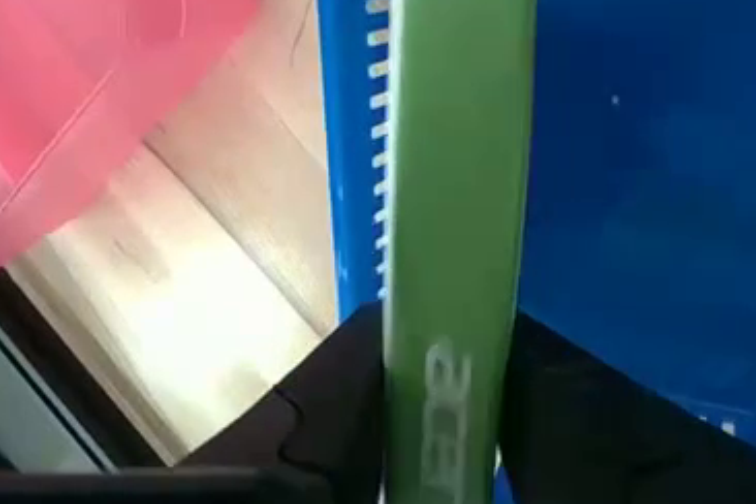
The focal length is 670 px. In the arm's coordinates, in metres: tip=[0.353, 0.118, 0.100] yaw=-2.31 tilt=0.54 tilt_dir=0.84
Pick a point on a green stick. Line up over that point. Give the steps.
Green stick: at (459, 193)
Spot straight below the gripper: (586, 188)
Gap right in the image ~ 0.011 m (measured parallel to the ground, though from here the point appears left of the landing spot)
Gap up in the image ~ 0.032 m
Image right, in the arm's axes = (cos(yaw), sin(yaw)) = (cos(-2.31), sin(-2.31)) = (-0.674, -0.739)
Image up, in the arm's axes = (-sin(yaw), cos(yaw)) = (0.739, -0.674)
Move = gap right * image right + gap up * image up = 0.011 * (-0.674, -0.739) + 0.032 * (0.739, -0.674) = (0.016, -0.030) m
New position = tip + move = (0.353, 0.118) + (0.016, -0.030) = (0.369, 0.088) m
Distance to move = sqrt(0.016**2 + (-0.030)**2) = 0.034 m
Lined up to begin with (within 0.02 m)? 0.034 >= 0.02, so no
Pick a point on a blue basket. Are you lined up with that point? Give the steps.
Blue basket: at (682, 232)
Spot straight below the gripper: (586, 188)
Gap right in the image ~ 0.026 m
Gap up in the image ~ -0.009 m
Image right, in the arm's axes = (cos(yaw), sin(yaw)) = (cos(-2.31), sin(-2.31)) = (-0.674, -0.739)
Image up, in the arm's axes = (-sin(yaw), cos(yaw)) = (0.739, -0.674)
Move = gap right * image right + gap up * image up = 0.026 * (-0.674, -0.739) + (-0.009) * (0.739, -0.674) = (-0.024, -0.013) m
New position = tip + move = (0.353, 0.118) + (-0.024, -0.013) = (0.329, 0.105) m
Distance to move = sqrt((-0.024)**2 + (-0.013)**2) = 0.027 m
Lined up (within 0.02 m)? 0.027 >= 0.02, so no
